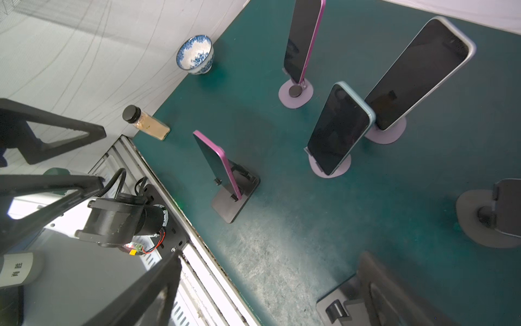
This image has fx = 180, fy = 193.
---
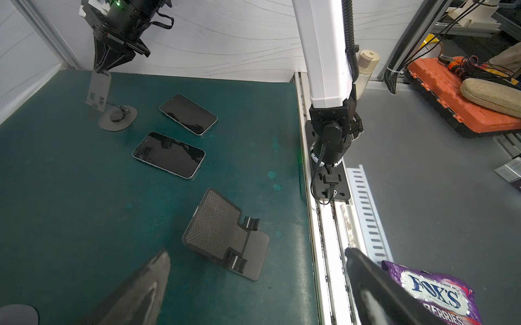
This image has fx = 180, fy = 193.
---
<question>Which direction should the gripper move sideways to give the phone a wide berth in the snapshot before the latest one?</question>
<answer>left</answer>
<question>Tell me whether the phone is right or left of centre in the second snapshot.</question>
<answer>left</answer>
